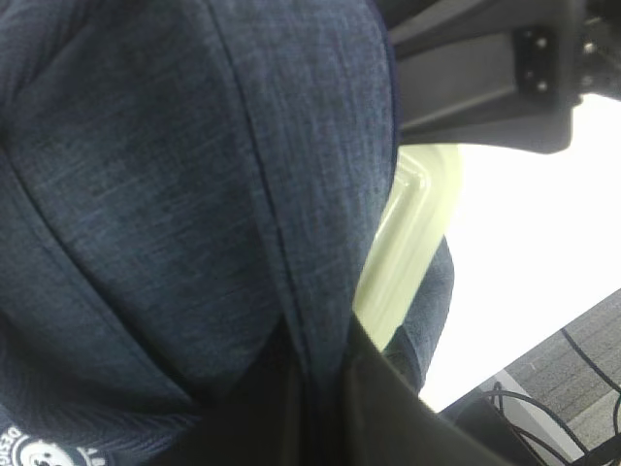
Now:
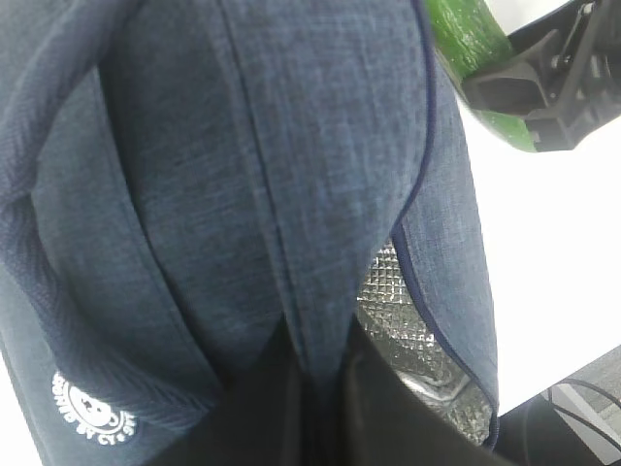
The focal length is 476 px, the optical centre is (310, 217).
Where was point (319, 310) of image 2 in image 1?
moved
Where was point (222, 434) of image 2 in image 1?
on the gripper
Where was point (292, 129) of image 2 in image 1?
moved
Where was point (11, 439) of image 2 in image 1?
out of view
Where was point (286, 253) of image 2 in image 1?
moved
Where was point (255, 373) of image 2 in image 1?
on the gripper
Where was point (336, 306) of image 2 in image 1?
moved
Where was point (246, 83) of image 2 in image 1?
moved
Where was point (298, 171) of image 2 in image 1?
moved
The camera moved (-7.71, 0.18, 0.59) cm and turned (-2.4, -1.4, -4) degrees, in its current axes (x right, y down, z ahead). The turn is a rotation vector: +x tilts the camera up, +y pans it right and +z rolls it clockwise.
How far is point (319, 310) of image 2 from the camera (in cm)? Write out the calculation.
Same point in image 1: it moved, so can't triangulate
Estimated depth ≈ 8.8 cm
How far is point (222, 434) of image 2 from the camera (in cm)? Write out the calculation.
Same point in image 1: it moves with the camera, so can't triangulate
Estimated depth ≈ 6.8 cm
